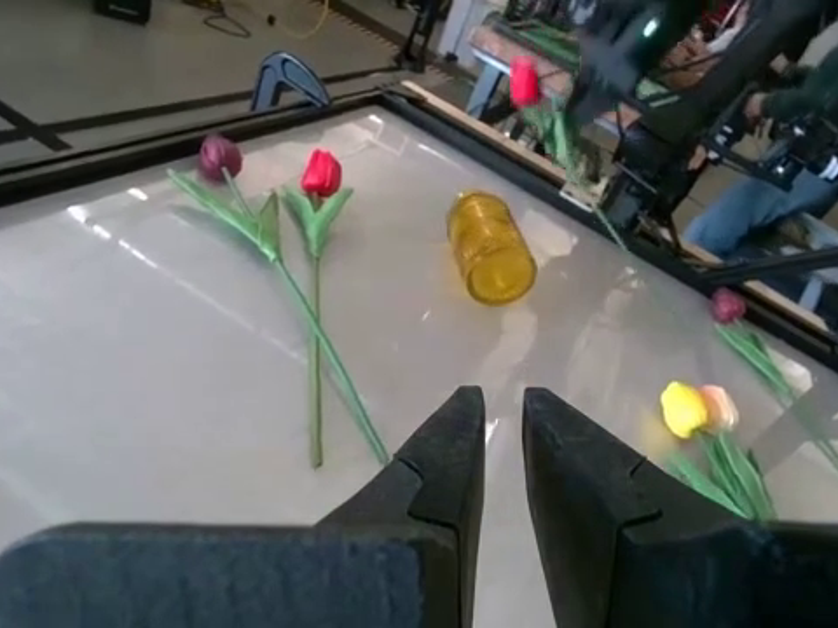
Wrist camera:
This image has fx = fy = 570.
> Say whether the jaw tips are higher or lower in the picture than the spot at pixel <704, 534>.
Higher
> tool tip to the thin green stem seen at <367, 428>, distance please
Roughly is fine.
Approximately 0.24 metres
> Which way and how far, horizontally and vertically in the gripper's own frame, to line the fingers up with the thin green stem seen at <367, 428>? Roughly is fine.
Left: 0.07 metres, down: 0.12 metres
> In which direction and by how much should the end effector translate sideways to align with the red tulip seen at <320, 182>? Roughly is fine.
Left: 0.13 metres
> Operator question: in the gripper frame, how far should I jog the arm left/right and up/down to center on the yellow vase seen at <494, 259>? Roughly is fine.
Right: 0.02 metres, down: 0.06 metres
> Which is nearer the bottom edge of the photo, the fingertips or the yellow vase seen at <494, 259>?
The fingertips
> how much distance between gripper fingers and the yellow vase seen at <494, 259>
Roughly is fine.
Approximately 0.37 metres
